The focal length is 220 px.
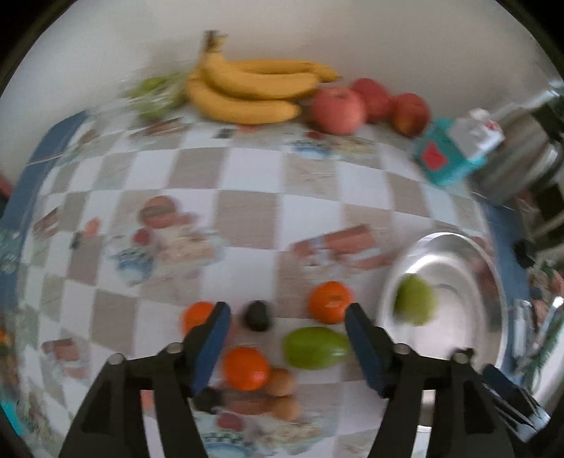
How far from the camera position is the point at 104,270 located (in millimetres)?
179

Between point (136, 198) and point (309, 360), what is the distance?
0.827 ft

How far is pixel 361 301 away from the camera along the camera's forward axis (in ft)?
0.663

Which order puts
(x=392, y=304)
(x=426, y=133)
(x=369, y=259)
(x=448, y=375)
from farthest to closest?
(x=426, y=133) → (x=369, y=259) → (x=392, y=304) → (x=448, y=375)

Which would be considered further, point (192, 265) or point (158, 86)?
point (158, 86)

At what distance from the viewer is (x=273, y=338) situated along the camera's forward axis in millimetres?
183

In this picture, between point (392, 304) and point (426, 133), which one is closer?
point (392, 304)

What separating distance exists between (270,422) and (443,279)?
0.256 metres

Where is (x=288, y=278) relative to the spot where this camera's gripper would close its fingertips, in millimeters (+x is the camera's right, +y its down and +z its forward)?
(3, -7, 71)

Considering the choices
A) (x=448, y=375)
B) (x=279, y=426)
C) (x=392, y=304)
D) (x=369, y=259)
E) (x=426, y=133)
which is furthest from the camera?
(x=426, y=133)

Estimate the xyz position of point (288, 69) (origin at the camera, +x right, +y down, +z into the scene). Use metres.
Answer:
(0.004, -0.254, 0.230)

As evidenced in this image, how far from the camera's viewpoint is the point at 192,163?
0.230 m

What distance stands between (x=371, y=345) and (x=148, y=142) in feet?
1.109

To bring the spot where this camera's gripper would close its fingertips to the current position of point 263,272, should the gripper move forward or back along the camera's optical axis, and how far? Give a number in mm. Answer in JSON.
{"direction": "forward", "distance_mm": 70}

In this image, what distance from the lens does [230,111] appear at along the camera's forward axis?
238 mm

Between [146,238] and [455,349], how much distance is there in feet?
1.292

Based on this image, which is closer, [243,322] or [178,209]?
[243,322]

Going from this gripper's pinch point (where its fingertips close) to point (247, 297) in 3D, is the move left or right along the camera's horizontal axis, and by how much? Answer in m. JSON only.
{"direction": "left", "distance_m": 0.035}

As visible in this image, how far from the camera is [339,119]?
9.33 inches

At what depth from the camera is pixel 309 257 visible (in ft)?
0.688

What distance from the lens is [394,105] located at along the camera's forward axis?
0.880 ft

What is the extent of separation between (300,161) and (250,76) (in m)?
0.136

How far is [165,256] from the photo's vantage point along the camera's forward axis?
0.194 meters

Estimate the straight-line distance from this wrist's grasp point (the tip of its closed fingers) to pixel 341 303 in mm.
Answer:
62

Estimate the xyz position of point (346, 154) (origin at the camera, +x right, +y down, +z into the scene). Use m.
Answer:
(0.081, -0.125, 0.261)

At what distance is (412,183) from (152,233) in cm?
33.8

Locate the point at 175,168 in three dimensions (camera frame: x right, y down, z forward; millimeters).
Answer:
(-133, -97, 226)
